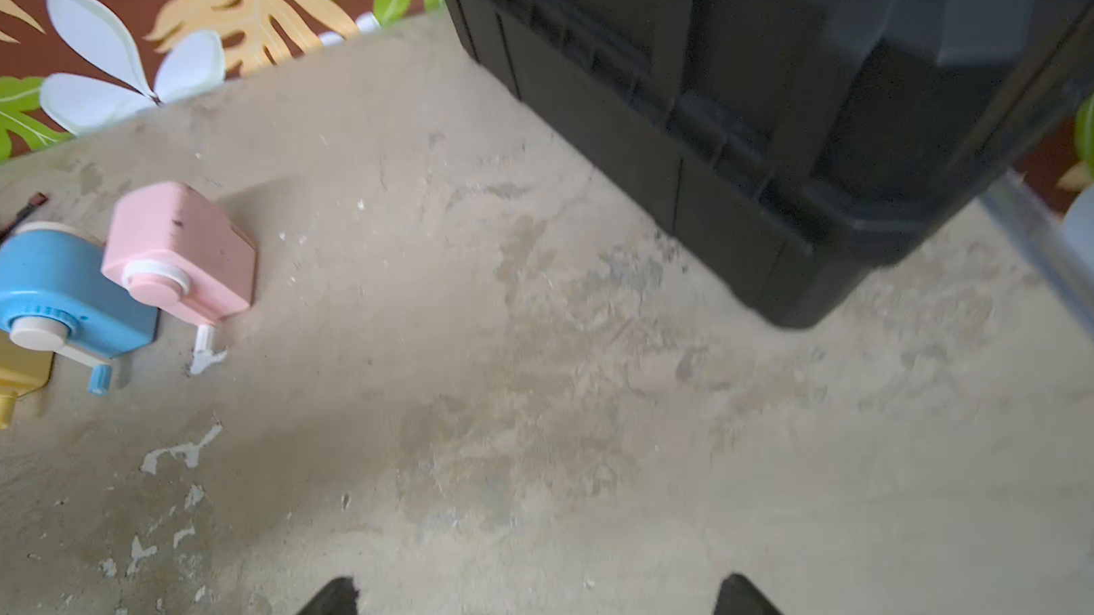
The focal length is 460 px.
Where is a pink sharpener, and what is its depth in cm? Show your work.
Position in the image: (181, 257)
Endpoints: (143, 303), (220, 208)
Span in the image = √((220 - 143)² + (303 - 208)²) = 122 px
True span ≈ 8.1 cm
Depth = focal length · true span / span in the image = 460 · 8.1 / 122 = 30.5 cm
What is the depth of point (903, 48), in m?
0.133
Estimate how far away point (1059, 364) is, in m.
0.243
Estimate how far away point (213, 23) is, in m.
0.490
